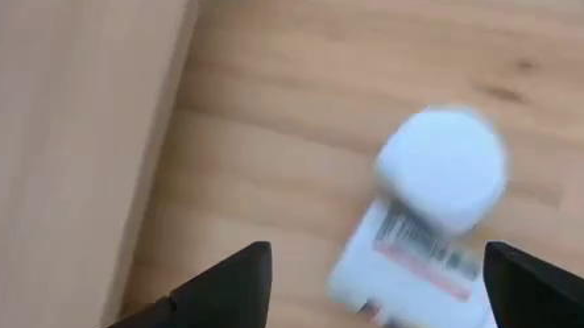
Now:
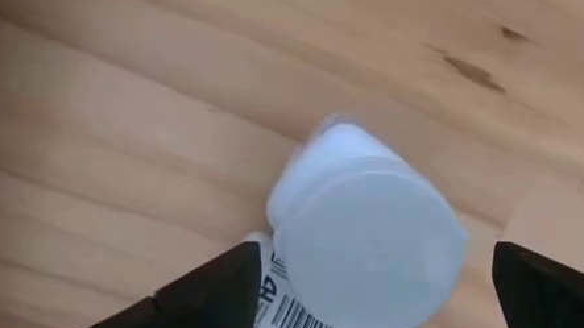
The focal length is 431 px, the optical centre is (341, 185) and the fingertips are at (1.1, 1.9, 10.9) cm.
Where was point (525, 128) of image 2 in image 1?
[552, 125]
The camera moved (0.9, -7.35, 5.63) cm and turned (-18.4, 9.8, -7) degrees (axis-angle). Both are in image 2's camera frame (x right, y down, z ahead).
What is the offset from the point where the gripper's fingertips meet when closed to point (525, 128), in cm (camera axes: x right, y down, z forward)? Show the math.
Match in image 1: (552, 125)
Lens distortion: small
Corrected for the turn = (552, 125) rotated by (18.4, -9.8, 7) degrees = (495, 5)
Disparity in y = 5 - 128 = -123 px
Pixels from centre = 5 - 185 = -180 px
Depth = (focal length × move down - pixels from centre × move ahead) / disparity = (431 × (-7.35) - (-180) × 5.63) / (-123) = (-3167.85 - (-1013.4)) / (-123) = -2154.45 / (-123) = 17.5 cm
Right of the camera = (x - centre x) × depth / focal length = (525 - 341) × 17.5 / 431 = 7.5 cm
Down from the camera = (y - centre y) × depth / focal length = (128 - 185) × 17.5 / 431 = -2.3 cm
From the fingertips = (right, down, depth) - fingertips = (7.5, -2.3, 17.5) - (1.1, 1.9, 10.9) = (6.4, -4.2, 6.6) cm
Between the fingers? no
